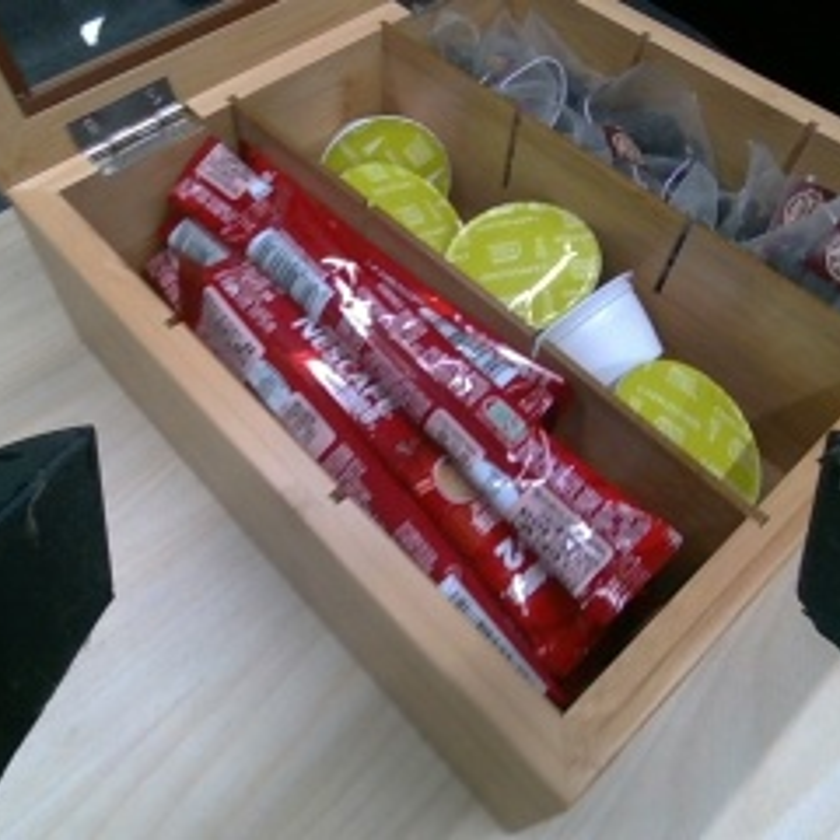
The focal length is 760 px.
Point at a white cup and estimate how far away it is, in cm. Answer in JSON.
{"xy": [603, 334], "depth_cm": 23.4}
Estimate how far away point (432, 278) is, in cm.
22.5
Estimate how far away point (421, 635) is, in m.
0.16
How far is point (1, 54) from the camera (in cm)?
22.5
